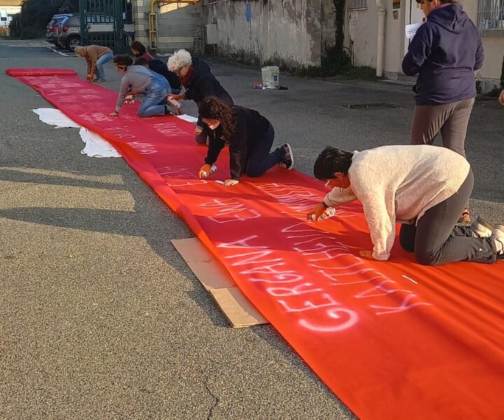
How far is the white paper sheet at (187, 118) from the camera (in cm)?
965.6
